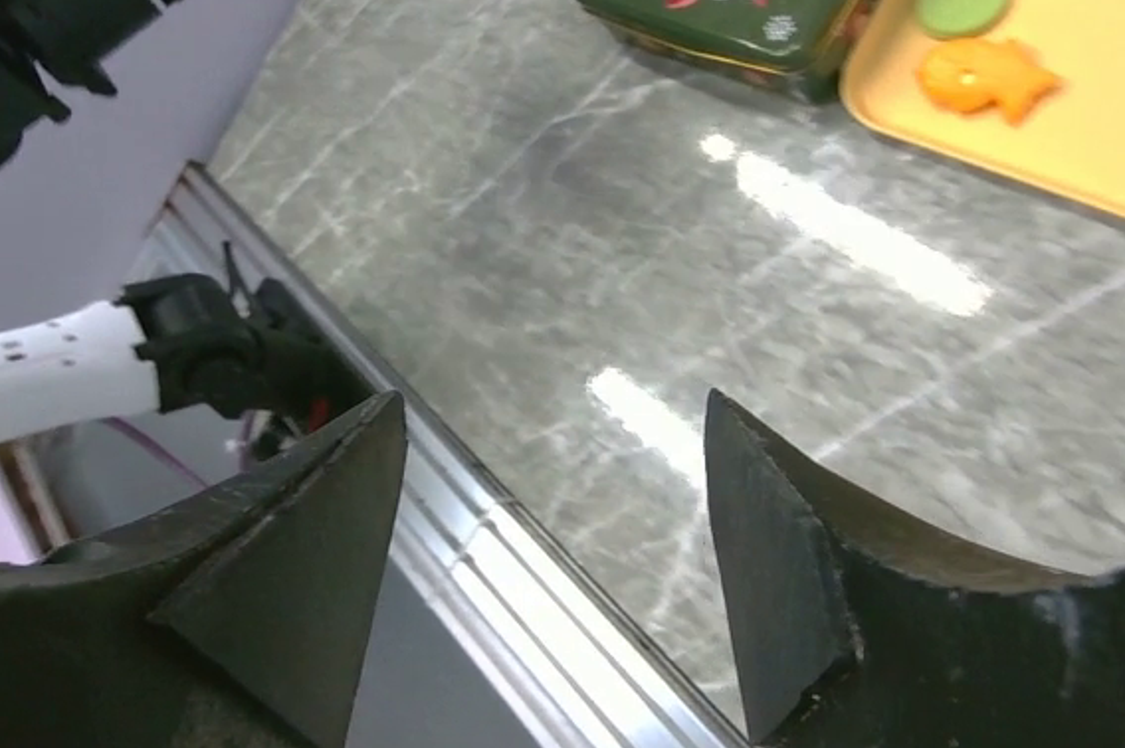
The width of the orange fish cookie is 3.3 centimetres.
